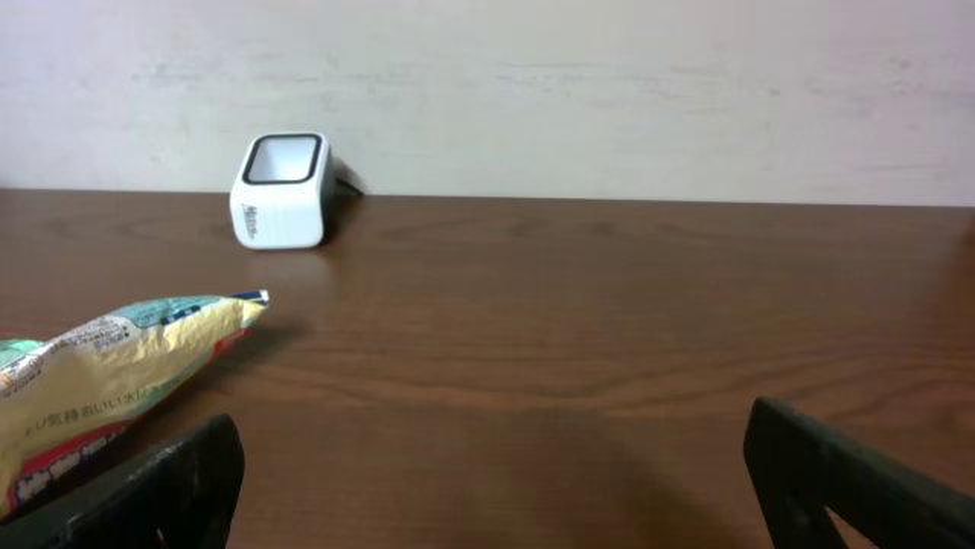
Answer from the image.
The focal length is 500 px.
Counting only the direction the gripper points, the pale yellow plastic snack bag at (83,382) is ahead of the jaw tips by 12.9 centimeters.
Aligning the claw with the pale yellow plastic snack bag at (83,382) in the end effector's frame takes 20.4 centimeters to the left and 8.2 centimeters down.
